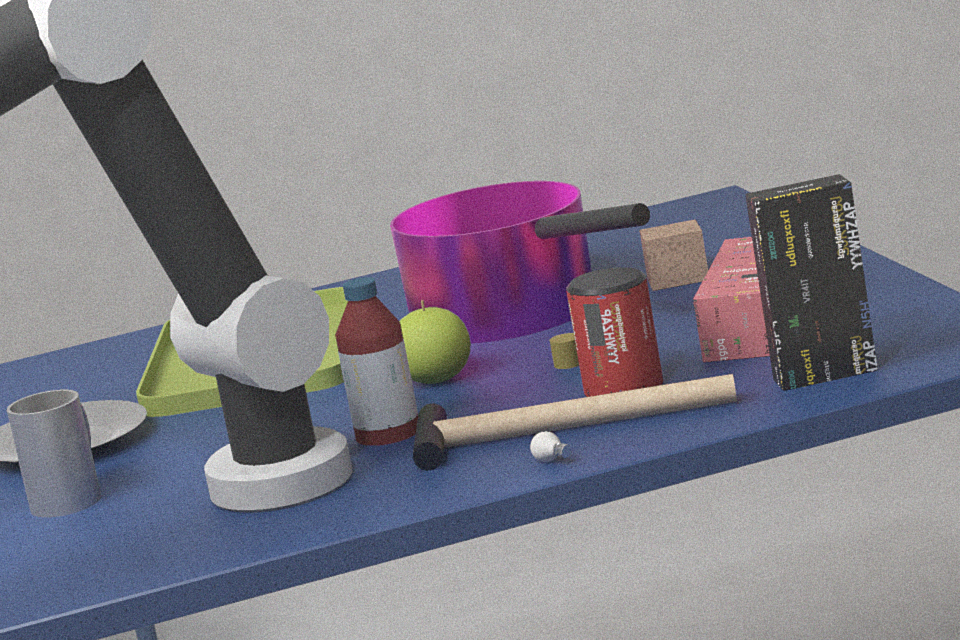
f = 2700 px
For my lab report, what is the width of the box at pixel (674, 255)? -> Approx. 0.06 m.
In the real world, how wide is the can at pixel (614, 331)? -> Approx. 0.07 m.
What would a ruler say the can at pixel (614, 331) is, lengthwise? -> Approx. 0.11 m.
